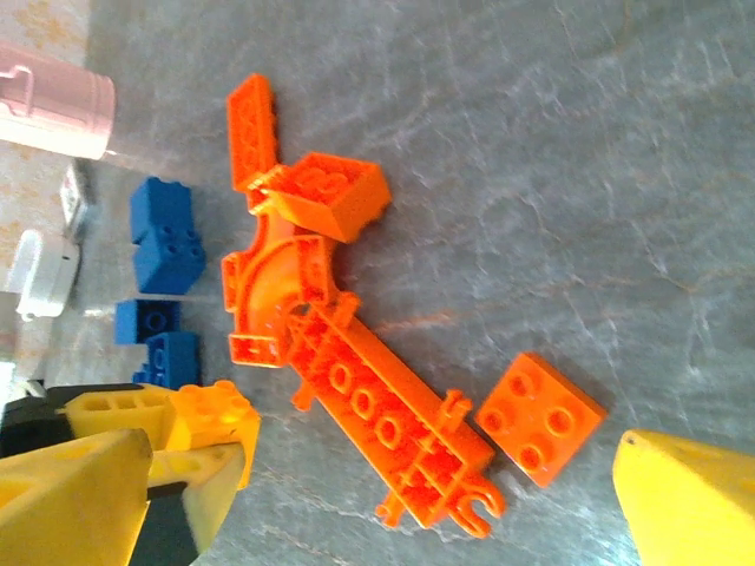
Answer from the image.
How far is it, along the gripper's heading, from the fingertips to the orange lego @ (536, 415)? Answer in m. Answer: Around 0.046 m
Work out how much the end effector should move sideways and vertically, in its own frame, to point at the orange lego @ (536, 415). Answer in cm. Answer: Right by 5.0 cm, down by 3.3 cm
